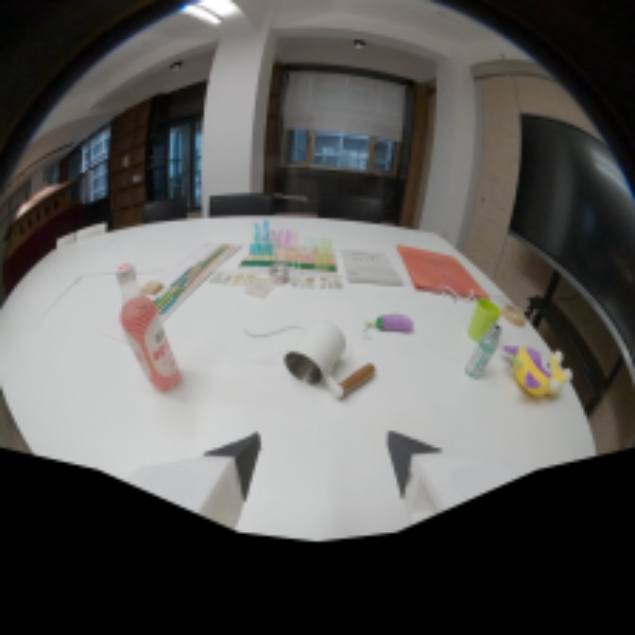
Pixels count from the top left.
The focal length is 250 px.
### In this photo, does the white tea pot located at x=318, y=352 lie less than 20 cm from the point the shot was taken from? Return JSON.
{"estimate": false}

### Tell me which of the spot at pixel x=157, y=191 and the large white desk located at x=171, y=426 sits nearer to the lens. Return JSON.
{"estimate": "large white desk located at x=171, y=426"}

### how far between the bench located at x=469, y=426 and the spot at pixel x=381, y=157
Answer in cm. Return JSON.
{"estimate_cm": 487.1}

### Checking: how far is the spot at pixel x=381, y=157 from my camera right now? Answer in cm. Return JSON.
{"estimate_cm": 383.9}

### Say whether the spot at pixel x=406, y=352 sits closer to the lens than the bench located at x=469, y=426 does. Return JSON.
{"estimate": false}

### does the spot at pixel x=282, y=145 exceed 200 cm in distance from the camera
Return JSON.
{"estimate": true}

